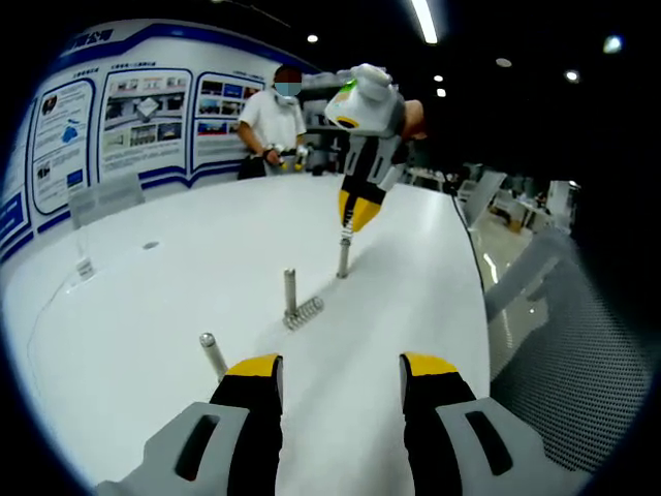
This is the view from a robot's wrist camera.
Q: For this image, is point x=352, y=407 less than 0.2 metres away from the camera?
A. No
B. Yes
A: B
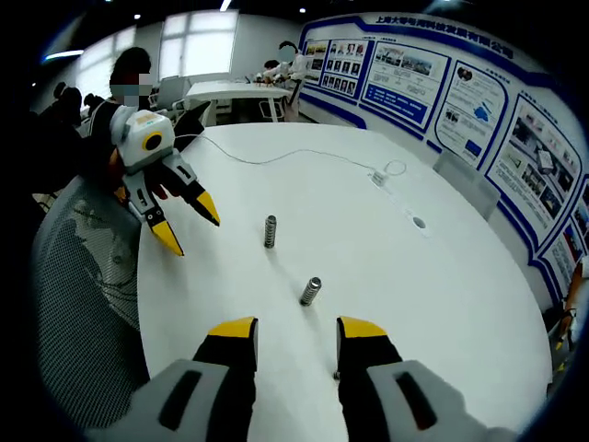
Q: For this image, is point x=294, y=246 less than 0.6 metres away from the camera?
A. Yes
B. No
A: A
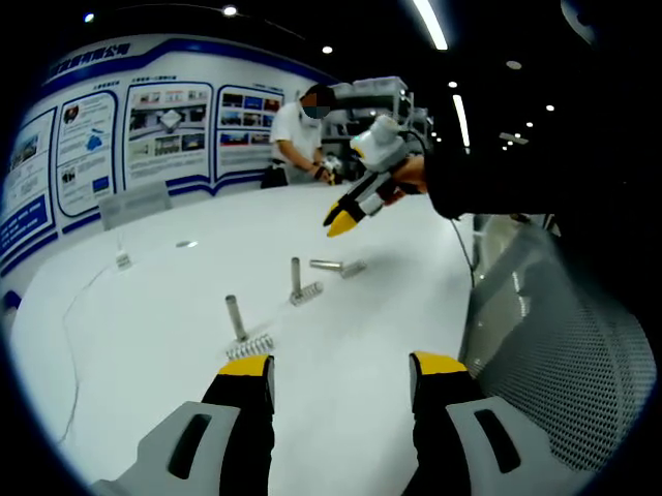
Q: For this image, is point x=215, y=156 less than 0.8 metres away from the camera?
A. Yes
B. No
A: B
